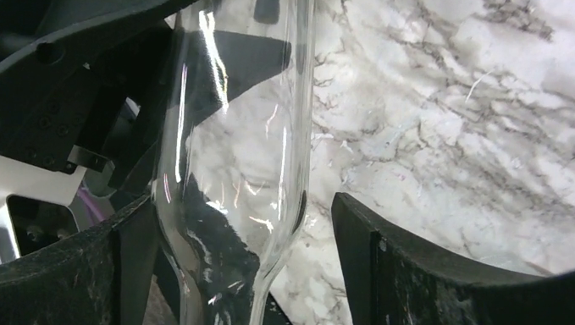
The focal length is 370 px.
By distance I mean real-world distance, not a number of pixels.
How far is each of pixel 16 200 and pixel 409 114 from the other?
345mm

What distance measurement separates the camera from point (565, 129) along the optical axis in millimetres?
337

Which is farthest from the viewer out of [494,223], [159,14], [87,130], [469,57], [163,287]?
[163,287]

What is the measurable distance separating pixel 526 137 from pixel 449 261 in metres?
0.323

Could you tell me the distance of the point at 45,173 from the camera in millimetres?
175

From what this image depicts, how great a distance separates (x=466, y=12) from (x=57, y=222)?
15.89 inches

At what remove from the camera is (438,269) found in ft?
0.247

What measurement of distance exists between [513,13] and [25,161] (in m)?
0.418

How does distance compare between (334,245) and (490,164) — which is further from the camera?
(334,245)

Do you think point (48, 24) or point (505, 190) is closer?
point (48, 24)

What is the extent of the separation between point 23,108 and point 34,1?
40mm

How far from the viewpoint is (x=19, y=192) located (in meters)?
0.163

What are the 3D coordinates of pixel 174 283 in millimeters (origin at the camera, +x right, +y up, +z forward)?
(-147, -157, 469)

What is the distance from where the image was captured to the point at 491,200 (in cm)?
35.2

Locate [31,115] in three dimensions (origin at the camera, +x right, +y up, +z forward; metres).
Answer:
(-0.096, 0.018, 0.130)

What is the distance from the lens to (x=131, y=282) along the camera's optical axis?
4.34 inches

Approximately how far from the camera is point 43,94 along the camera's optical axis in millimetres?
128

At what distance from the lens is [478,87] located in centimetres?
36.7

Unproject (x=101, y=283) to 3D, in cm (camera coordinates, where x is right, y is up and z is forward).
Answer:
(-4.7, -3.0, 9.0)

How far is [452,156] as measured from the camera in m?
0.369

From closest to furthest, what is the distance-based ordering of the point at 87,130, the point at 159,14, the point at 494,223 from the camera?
the point at 159,14, the point at 87,130, the point at 494,223

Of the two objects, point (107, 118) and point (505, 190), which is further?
point (505, 190)

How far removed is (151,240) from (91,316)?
0.165ft
